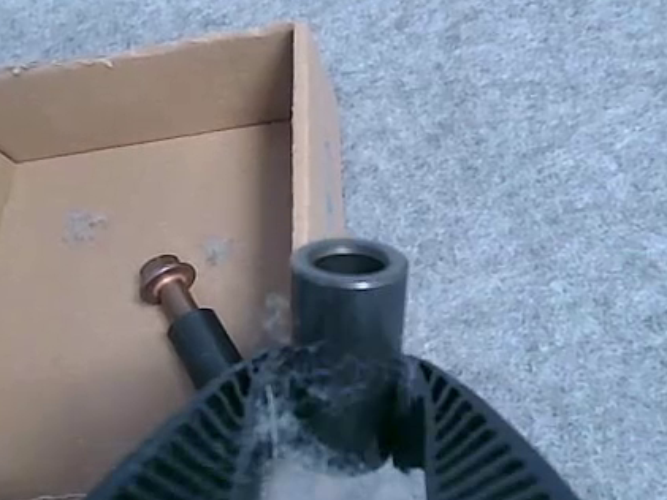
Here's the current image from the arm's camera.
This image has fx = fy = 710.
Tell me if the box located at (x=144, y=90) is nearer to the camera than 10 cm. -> No
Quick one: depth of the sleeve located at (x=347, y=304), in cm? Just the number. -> 10.4
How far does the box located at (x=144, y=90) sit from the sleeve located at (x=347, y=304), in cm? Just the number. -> 20.3
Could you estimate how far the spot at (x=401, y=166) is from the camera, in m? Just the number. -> 0.276
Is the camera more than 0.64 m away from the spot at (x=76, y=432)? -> No
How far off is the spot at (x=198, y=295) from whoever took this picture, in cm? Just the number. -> 26.9
